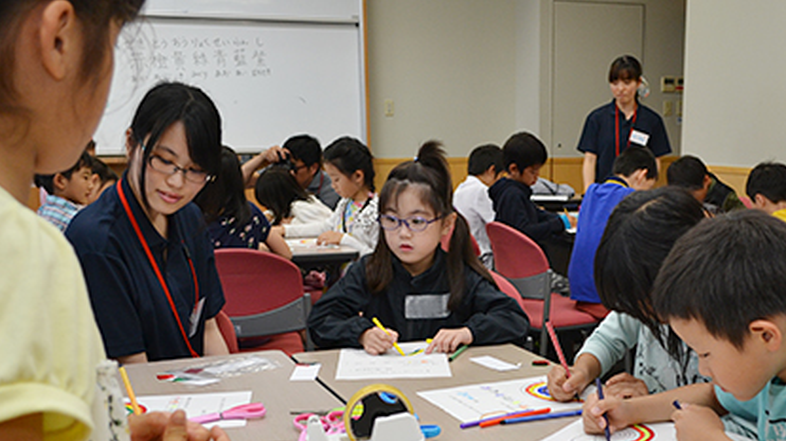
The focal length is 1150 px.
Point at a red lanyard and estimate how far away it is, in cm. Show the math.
Location: (156, 267)
Endpoints: (118, 182), (196, 356)
Size in pixels = sqrt((196 - 118)^2 + (356 - 182)^2) = 191 px
True size ≈ 32.9 cm
Distance = focal length * true size / size in pixels = 1150 * 32.9 / 191 = 198.1 cm
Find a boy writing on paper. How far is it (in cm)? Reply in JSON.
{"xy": [773, 373], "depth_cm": 136.7}
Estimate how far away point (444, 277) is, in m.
2.385
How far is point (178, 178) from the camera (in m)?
1.950
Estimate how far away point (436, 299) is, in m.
2.370
